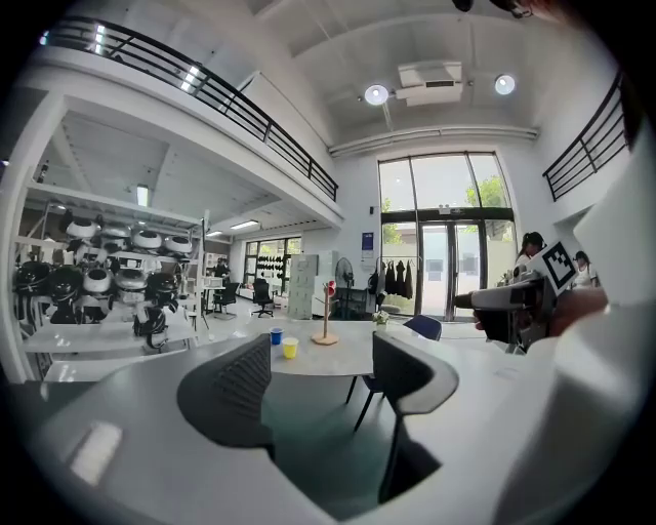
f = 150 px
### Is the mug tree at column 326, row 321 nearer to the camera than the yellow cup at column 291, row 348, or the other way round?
The yellow cup.

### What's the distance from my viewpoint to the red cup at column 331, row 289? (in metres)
Approx. 0.91 m.

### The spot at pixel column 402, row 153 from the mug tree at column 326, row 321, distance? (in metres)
Approx. 4.94 m.

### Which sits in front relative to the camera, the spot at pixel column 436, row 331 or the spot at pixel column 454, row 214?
The spot at pixel column 436, row 331.

